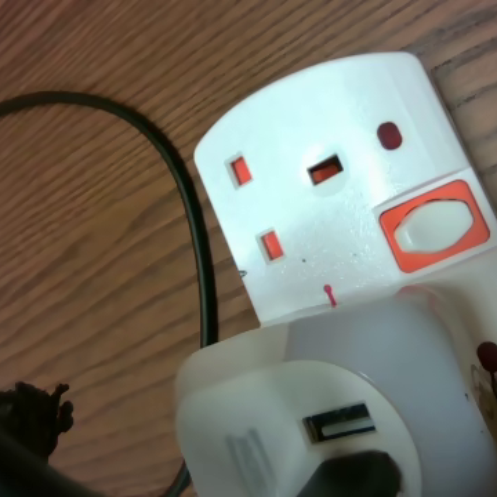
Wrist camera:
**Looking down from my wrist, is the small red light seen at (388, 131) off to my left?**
No.

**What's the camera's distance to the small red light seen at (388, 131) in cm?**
10.4 centimetres.

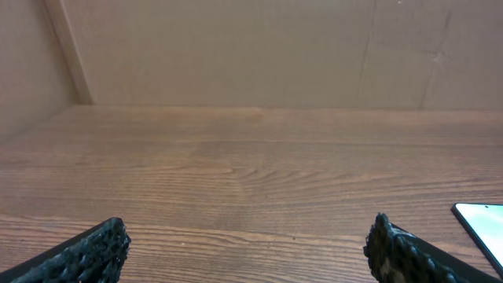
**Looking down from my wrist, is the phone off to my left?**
No.

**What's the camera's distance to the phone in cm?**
30.2 centimetres.

